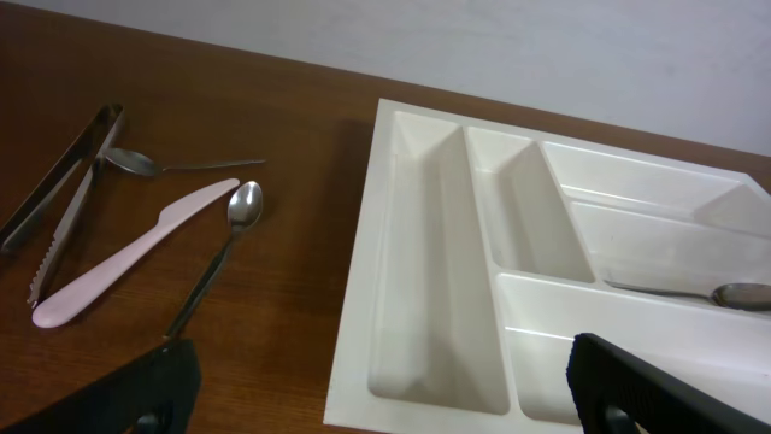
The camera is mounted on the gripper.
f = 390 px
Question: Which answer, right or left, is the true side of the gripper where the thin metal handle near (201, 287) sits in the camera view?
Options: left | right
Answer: left

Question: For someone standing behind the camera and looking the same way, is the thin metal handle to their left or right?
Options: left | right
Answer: left

